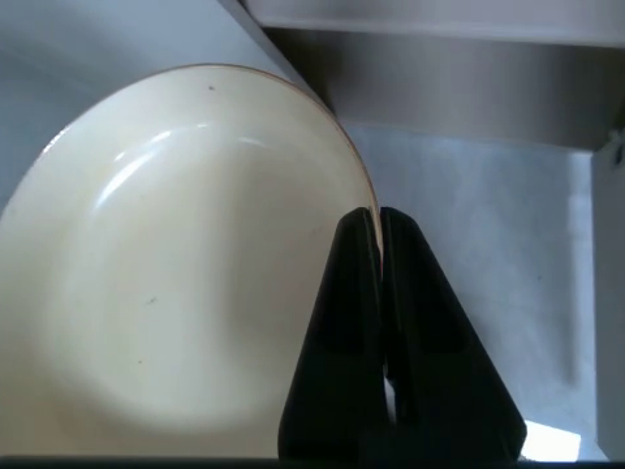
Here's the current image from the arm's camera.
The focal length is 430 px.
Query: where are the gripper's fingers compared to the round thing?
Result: they're at the right-hand edge of the cream dish, one on either side of its rim.
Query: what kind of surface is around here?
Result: smooth, pale grey surfaces
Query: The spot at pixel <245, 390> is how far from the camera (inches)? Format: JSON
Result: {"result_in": 5.9}
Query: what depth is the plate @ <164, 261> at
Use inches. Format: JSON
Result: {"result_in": 6.7}
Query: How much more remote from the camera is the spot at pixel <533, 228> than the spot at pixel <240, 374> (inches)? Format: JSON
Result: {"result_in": 21.2}
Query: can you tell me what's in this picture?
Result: a close-up from above of a round cream dish with a thin brown rim, with black gripper fingers at its edge and grey surfaces around it.
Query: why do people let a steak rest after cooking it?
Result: resting helps the meat hold on to its juices when it's cut.
